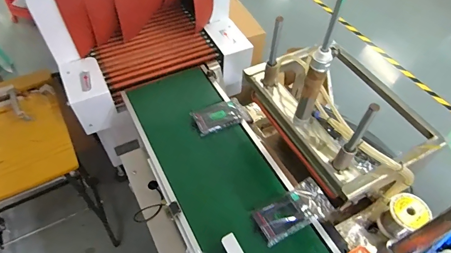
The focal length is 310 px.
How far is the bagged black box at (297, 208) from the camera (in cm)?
76.6
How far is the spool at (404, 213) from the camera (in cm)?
80.6
